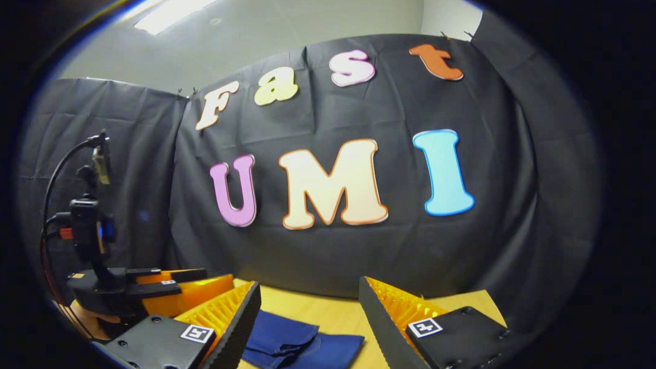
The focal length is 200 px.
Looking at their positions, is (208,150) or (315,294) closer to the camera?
(315,294)

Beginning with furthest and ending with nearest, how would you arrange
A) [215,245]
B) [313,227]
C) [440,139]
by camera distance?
[215,245] → [313,227] → [440,139]

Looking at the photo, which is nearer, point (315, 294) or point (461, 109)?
point (461, 109)

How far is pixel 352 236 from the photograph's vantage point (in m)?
0.612

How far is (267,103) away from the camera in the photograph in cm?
73.5

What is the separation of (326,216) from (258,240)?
12.45 inches

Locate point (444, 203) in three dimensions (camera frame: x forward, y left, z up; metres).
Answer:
(0.521, -0.365, -0.059)

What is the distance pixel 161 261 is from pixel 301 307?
987mm

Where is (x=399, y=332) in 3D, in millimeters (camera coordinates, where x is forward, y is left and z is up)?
(61, -37, -77)

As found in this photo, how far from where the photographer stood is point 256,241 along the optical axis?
71.7 centimetres

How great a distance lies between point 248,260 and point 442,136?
92.5cm

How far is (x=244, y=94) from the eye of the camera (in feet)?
2.541

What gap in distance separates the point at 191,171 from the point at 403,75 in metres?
1.098

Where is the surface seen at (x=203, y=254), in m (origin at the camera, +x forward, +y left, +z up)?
(0.802, 0.649, -0.413)

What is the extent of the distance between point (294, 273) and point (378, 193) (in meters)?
0.463

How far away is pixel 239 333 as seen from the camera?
0.064 metres

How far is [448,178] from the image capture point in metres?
0.521

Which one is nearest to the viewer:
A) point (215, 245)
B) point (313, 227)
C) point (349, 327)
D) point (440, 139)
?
point (349, 327)

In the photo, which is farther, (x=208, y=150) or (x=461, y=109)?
(x=208, y=150)

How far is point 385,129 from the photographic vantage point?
59.4 cm

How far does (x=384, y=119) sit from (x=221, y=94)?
0.850 metres

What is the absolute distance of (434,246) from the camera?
52.3 cm

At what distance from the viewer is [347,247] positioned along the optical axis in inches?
24.17
